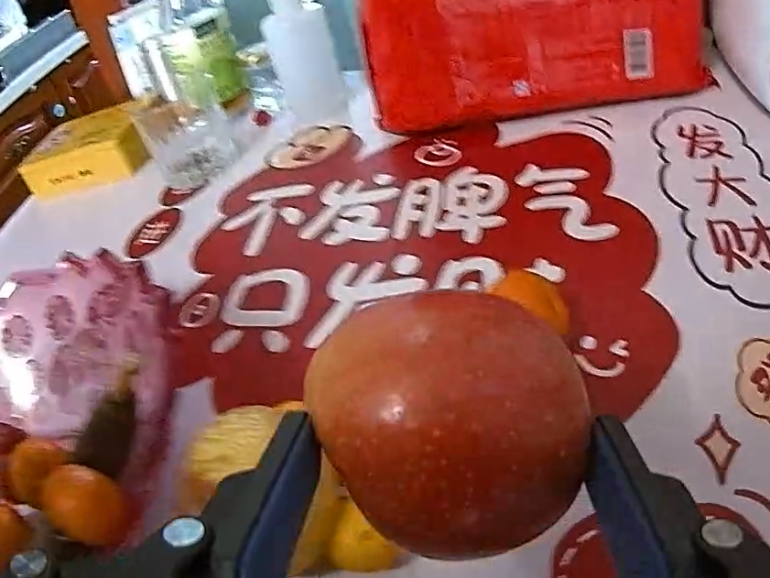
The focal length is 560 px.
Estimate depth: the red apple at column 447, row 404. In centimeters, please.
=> Somewhere near 9.8 centimeters.
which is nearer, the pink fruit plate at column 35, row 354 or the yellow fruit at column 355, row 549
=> I'd say the yellow fruit.
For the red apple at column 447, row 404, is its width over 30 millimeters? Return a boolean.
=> true
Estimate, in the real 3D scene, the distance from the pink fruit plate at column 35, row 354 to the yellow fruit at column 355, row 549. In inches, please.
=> They're about 10.6 inches apart.
